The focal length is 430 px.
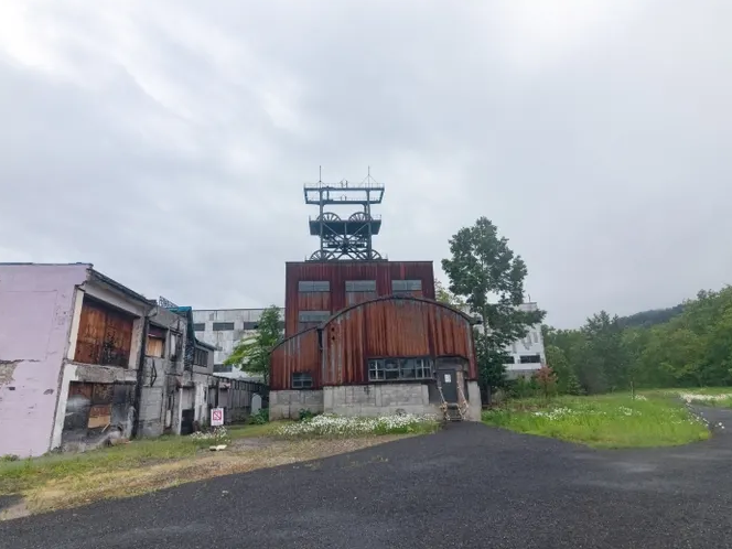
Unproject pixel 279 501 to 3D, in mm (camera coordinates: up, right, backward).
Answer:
(-4588, -1761, -8687)

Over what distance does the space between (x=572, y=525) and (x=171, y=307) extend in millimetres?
28839

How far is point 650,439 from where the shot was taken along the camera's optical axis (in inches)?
616

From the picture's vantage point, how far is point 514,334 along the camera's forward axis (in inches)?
1493

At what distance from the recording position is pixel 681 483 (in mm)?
9468

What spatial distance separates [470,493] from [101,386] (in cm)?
1759

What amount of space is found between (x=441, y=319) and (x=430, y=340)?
1.61m

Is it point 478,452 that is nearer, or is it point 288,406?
point 478,452

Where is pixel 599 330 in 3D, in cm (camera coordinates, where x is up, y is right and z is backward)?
(-758, 3148, -6013)

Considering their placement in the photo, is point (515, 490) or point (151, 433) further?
point (151, 433)

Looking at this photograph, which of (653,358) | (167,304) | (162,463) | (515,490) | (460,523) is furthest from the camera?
(653,358)

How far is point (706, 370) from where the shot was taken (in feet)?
224

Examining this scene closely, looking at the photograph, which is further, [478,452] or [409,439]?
[409,439]

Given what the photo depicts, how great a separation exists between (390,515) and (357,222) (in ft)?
127

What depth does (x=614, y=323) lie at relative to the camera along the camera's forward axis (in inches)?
2379

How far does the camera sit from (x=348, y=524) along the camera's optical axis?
280 inches

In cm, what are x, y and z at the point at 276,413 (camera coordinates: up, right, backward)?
(-996, -644, -3057)

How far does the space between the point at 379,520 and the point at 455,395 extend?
819 inches

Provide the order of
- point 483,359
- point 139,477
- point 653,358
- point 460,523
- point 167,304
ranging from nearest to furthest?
1. point 460,523
2. point 139,477
3. point 167,304
4. point 483,359
5. point 653,358

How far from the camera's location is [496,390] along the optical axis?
3918 centimetres

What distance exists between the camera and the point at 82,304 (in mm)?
17830

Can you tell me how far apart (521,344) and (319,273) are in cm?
3313

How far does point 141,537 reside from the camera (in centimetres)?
655
